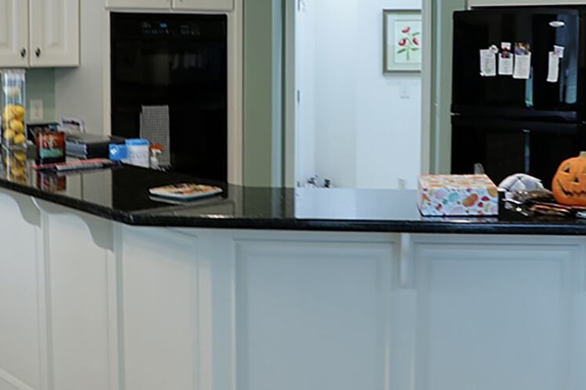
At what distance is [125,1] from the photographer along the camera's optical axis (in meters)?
5.15

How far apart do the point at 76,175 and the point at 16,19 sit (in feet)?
6.99

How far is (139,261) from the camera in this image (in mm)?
2974

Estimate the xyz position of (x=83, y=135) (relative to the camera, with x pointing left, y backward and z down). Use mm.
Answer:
(853, -4106, -246)

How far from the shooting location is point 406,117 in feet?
26.1

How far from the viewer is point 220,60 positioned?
5526 mm

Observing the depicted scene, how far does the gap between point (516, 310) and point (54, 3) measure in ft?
11.2

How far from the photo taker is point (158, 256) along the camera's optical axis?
114 inches

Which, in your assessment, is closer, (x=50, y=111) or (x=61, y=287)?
(x=61, y=287)

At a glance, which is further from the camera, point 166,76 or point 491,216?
point 166,76

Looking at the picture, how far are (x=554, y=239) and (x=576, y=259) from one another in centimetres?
8

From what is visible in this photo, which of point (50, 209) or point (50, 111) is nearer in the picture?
point (50, 209)

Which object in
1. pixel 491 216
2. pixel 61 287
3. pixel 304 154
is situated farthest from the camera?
pixel 304 154

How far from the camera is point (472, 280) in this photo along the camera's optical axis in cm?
263

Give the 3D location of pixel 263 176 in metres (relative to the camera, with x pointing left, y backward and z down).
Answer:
(0.17, -5.80, -0.11)

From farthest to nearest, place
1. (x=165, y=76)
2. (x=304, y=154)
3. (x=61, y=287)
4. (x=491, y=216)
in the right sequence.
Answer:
(x=304, y=154) > (x=165, y=76) > (x=61, y=287) > (x=491, y=216)

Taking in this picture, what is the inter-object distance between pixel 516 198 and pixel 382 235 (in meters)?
0.40

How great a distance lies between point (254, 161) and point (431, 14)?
1321mm

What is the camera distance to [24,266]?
3553mm

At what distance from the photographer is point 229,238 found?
2659 mm

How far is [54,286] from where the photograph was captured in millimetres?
3393

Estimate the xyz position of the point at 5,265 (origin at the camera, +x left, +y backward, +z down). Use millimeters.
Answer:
(1033, -3679, 251)

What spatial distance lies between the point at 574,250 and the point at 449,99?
2.87 meters
